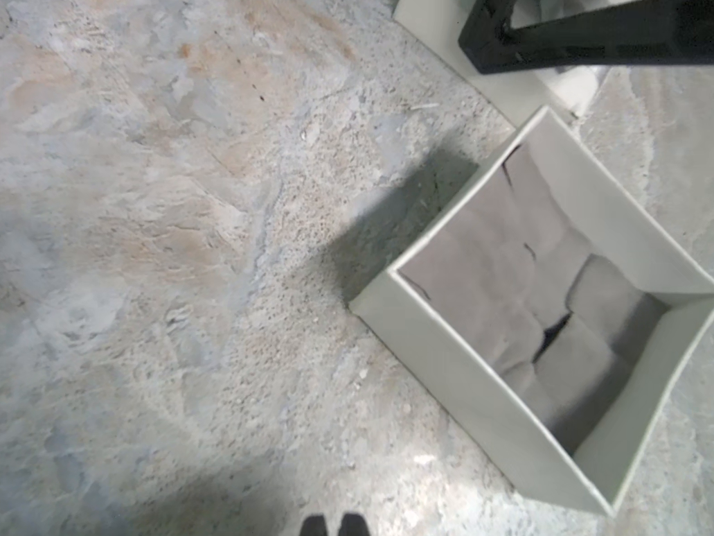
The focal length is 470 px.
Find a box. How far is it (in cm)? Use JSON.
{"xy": [585, 480], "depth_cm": 10.3}
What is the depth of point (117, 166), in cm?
13.1
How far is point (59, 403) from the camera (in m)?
0.113
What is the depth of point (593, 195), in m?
0.137
